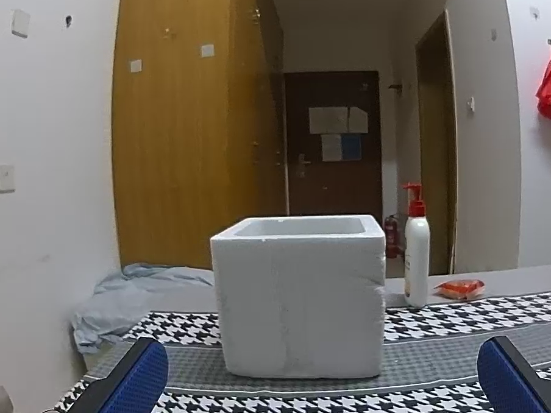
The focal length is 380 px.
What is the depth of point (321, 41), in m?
3.898
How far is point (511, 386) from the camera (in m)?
0.087
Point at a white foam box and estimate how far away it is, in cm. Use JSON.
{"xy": [299, 296], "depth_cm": 38.1}
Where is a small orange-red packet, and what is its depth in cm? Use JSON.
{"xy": [459, 289], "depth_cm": 62.0}
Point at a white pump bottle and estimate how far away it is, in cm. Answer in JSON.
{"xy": [418, 257], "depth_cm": 58.8}
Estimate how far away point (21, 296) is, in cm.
92.8
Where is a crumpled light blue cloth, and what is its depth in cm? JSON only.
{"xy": [136, 300], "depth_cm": 133.3}
